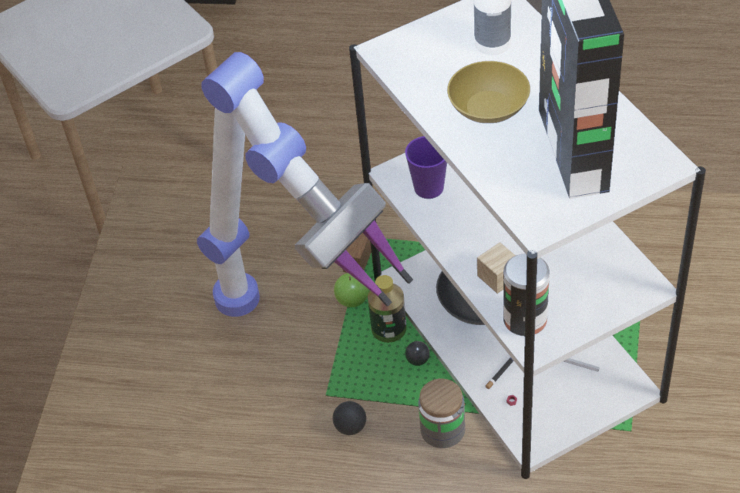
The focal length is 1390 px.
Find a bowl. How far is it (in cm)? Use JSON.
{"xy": [489, 91], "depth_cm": 201.5}
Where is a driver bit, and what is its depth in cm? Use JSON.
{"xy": [582, 364], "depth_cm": 235.2}
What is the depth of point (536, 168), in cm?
191.7
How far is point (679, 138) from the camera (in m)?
3.570
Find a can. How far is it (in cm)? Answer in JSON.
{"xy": [517, 294], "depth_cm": 199.4}
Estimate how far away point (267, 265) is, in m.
2.574
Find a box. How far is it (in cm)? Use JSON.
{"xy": [580, 90], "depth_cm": 172.2}
